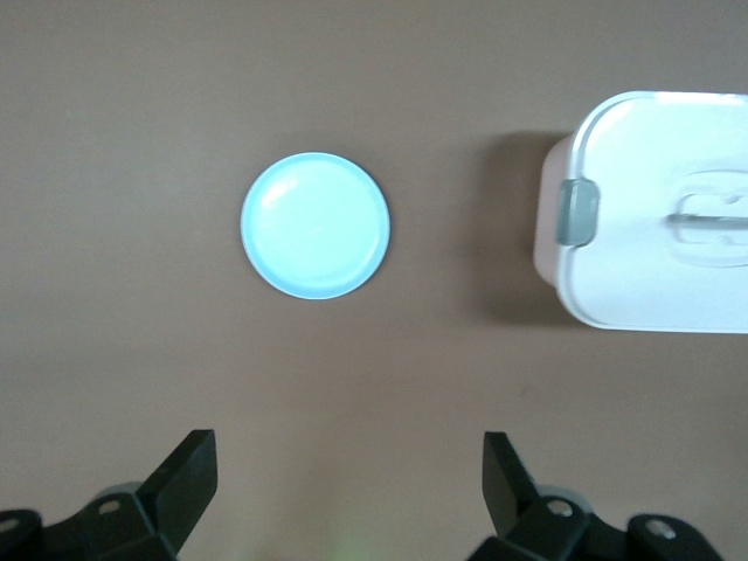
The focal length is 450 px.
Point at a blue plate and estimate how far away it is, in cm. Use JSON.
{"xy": [316, 224], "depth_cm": 58.5}
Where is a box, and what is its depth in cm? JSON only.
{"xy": [642, 210], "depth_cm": 45.0}
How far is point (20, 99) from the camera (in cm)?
55.2
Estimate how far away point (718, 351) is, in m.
0.645
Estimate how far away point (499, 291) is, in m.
0.618
